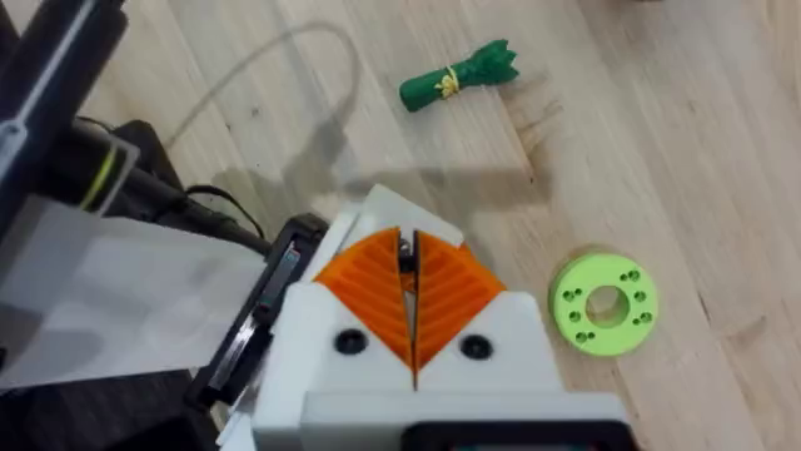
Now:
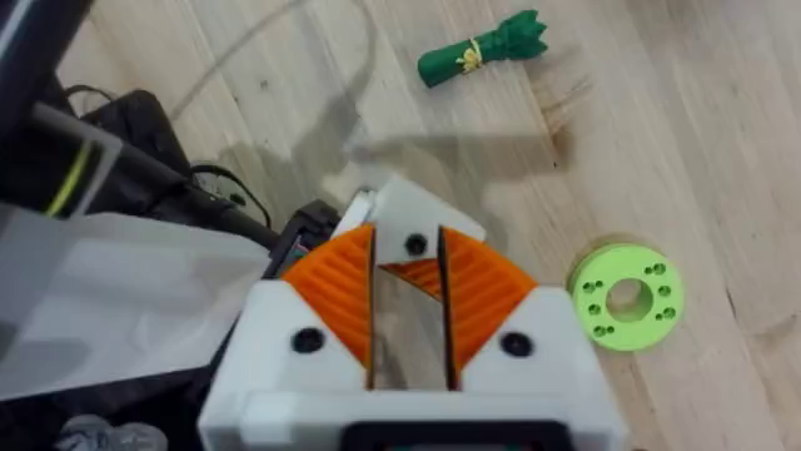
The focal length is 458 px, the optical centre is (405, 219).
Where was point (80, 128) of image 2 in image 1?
[108, 138]
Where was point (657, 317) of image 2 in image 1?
[635, 322]
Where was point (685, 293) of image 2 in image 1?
[659, 298]
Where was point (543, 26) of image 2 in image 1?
[513, 54]
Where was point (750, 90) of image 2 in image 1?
[706, 108]
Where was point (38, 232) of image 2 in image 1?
[65, 228]
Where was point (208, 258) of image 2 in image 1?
[210, 262]
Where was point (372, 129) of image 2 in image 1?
[358, 153]
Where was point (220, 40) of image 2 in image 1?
[214, 72]
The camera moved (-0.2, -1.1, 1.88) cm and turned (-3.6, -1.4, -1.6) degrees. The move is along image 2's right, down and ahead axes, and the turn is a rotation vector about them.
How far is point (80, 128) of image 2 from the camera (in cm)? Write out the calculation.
Match in image 1: (108, 138)
Lens distortion: small
With the camera's turn undone = (108, 138) rotated by (3.6, 1.4, 1.6) degrees = (123, 101)
Disparity in x = 123 - 80 = 43 px
Pixels from centre = 123 - 405 = -282 px
Depth = (focal length · move right - pixels from centre · move ahead) / disparity = (458 · (-0.2) - (-282) · 1.88) / 43 = (-91.6 - (-530.16)) / 43 = 438.56 / 43 = 10.2 cm
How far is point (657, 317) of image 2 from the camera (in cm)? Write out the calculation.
Match in image 1: (635, 322)
Lens distortion: small
With the camera's turn undone = (635, 322) rotated by (3.6, 1.4, 1.6) degrees = (644, 300)
Disparity in y = 300 - 317 = -17 px
Pixels from centre = 300 - 219 = 81 px
Depth = (focal length · move down - pixels from centre · move ahead) / disparity = (458 · (-1.1) - 81 · 1.88) / (-17) = (-503.8 - 152.28) / (-17) = -656.08 / (-17) = 38.6 cm
